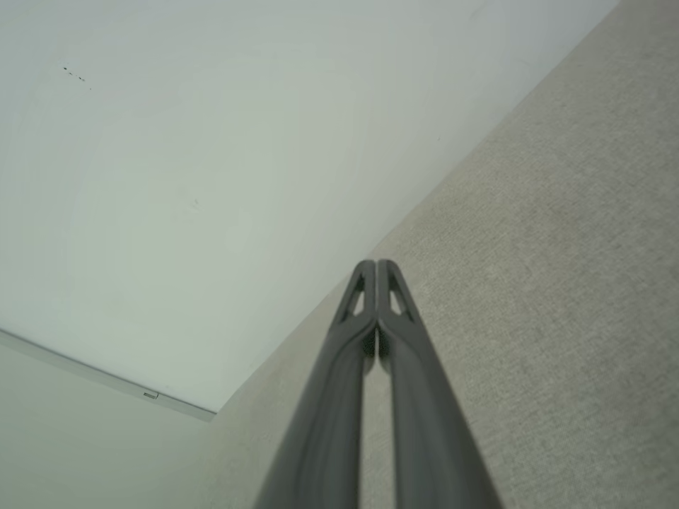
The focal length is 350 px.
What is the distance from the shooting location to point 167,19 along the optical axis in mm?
525

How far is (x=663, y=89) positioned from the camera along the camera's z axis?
19.9 centimetres

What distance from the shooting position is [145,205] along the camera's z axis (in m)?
0.686

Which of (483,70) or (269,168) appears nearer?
(483,70)

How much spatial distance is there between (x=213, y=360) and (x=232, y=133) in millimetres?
588

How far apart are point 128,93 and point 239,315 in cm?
48.4

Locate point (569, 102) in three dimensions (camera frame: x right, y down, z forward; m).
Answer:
(0.198, -0.131, 0.277)

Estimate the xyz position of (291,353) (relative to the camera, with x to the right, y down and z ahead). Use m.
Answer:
(-0.068, 0.143, 0.510)

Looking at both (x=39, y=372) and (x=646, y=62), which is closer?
(x=646, y=62)

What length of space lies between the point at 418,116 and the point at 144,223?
0.555 meters

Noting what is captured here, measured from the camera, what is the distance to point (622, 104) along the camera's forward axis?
0.729ft

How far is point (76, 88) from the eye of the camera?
0.558 meters

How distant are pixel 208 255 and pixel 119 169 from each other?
0.218 m

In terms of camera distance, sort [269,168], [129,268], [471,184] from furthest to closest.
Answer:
[129,268], [269,168], [471,184]

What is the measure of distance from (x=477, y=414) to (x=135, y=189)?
0.693 meters

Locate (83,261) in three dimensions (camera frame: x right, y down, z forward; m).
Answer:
(-0.536, 0.014, 0.768)

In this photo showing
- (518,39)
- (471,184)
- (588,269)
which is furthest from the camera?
(518,39)

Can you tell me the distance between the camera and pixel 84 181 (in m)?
0.664

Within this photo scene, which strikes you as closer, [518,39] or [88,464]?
[518,39]

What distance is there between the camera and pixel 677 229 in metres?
0.151

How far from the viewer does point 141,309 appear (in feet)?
2.735

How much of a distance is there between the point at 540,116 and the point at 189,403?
3.586ft

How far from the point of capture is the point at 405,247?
0.399 meters
